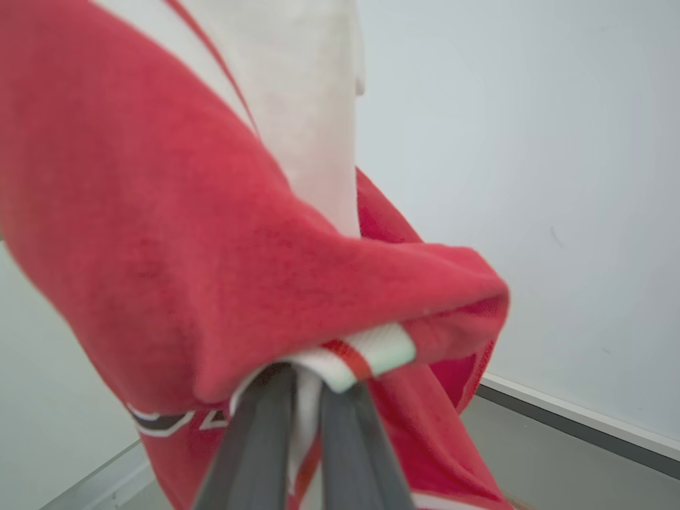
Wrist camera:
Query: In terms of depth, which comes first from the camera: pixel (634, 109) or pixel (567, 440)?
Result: Between pixel (634, 109) and pixel (567, 440), the one that comes first in depth is pixel (634, 109).
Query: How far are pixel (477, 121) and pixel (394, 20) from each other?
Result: The estimated distance from pixel (394, 20) to pixel (477, 121) is 0.199 metres.
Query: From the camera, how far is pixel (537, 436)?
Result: The distance from the camera to pixel (537, 436) is 0.608 metres.
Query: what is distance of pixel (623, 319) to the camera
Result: Measured from the camera, pixel (623, 319) is 0.485 metres away.
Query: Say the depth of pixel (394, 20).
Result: The range from the camera to pixel (394, 20) is 0.539 metres.
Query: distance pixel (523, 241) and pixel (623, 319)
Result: The vector from pixel (523, 241) to pixel (623, 319) has a length of 0.168 metres.
